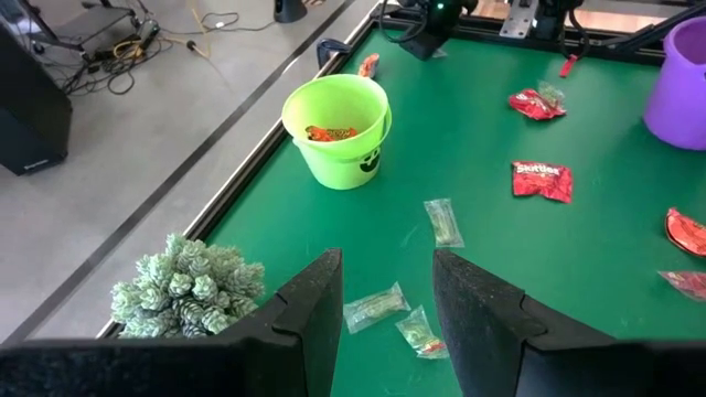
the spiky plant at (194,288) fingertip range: 10.8 inches
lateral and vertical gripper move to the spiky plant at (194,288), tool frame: left: 6.2 inches / down: 5.1 inches
